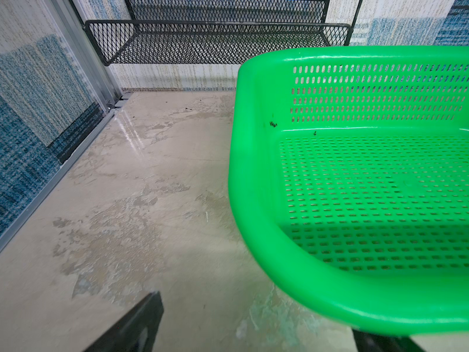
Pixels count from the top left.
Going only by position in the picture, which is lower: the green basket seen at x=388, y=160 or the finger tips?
The finger tips are lower in the picture.

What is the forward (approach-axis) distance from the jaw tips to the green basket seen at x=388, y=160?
About 16.4cm, forward only.

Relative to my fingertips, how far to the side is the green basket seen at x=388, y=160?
Best guess: 17.2cm right.

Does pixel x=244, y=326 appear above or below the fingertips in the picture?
Pixel x=244, y=326 appears below the fingertips in the picture.

